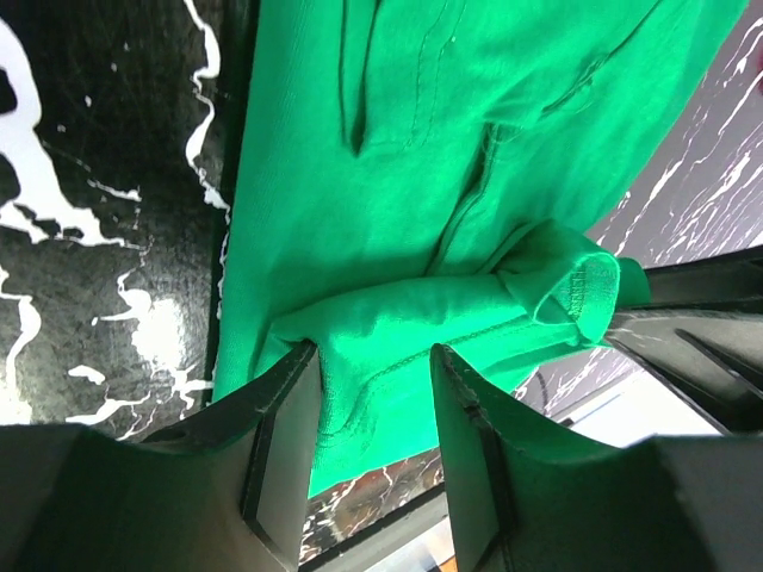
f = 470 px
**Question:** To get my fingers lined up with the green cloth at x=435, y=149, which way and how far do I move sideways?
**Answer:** Right 1.8 centimeters

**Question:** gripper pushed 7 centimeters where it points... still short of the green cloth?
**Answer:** Nope

